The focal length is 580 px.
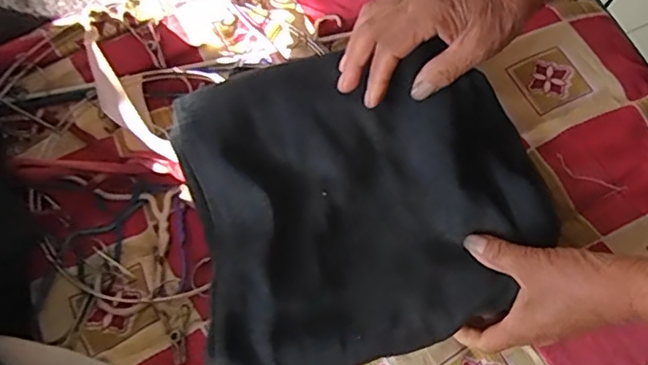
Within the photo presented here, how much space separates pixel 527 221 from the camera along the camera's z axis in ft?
1.33

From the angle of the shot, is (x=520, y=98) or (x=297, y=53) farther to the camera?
(x=297, y=53)

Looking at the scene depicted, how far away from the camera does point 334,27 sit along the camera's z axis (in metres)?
0.57

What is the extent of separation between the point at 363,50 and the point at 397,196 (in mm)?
114

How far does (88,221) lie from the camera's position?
20.90 inches

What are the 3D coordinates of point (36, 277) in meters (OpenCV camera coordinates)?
(-0.222, 0.075, 0.516)

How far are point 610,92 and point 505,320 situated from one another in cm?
24.5

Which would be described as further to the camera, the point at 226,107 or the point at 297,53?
the point at 297,53

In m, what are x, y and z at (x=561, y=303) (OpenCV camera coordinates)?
(0.153, 0.079, 0.355)

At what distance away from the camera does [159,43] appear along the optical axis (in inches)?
22.73

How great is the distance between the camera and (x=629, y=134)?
471 millimetres

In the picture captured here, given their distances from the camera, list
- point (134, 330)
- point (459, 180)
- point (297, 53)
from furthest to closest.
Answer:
point (297, 53) → point (134, 330) → point (459, 180)

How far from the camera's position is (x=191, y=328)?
0.48 meters

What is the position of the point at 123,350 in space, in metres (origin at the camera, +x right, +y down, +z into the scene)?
(-0.149, 0.128, 0.485)

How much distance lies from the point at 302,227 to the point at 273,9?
0.25 meters

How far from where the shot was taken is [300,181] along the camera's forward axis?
0.45 m

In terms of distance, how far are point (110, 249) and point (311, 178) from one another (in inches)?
7.14

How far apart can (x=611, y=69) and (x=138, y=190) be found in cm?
43.8

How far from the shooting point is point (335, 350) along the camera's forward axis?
40.5 centimetres

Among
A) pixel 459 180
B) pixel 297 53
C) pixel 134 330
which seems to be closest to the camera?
pixel 459 180

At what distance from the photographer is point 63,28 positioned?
575 millimetres

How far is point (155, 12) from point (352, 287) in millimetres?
332
